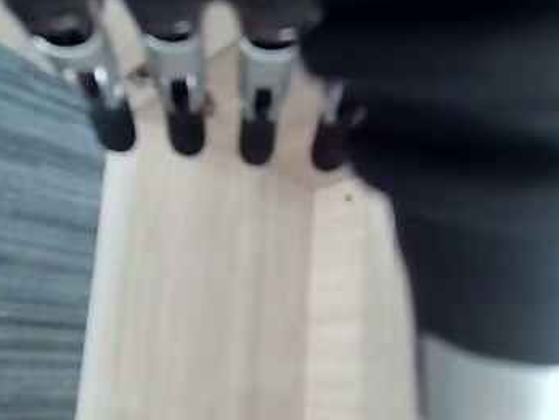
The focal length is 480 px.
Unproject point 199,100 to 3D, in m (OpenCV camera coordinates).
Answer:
(-0.026, -0.035, 0.159)

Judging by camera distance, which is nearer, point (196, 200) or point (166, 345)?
point (166, 345)

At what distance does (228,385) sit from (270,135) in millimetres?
566

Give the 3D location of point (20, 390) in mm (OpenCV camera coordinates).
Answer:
(-303, 208, 535)

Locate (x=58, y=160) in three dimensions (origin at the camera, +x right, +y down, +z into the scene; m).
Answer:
(-0.279, -0.064, 0.611)

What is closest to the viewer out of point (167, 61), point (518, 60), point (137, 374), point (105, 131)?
point (518, 60)

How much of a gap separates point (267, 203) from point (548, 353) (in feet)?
2.315

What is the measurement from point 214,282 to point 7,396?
286mm

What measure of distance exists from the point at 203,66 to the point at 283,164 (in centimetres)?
58.3

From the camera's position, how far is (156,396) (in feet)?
1.907

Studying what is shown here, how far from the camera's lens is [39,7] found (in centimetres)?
8.1

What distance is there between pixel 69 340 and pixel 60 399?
73mm

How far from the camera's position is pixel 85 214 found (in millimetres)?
624

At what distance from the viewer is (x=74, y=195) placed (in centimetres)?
61.9

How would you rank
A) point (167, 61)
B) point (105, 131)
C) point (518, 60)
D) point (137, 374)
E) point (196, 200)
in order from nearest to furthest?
1. point (518, 60)
2. point (167, 61)
3. point (105, 131)
4. point (137, 374)
5. point (196, 200)

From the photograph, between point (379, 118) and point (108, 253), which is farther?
point (108, 253)

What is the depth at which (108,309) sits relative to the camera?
1.894 ft

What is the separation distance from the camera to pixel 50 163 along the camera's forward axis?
604 mm

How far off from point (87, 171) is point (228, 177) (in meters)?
0.193

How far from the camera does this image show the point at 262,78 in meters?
0.127

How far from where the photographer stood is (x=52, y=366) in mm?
563

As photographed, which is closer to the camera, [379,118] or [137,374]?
[379,118]

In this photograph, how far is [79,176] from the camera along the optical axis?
627 millimetres
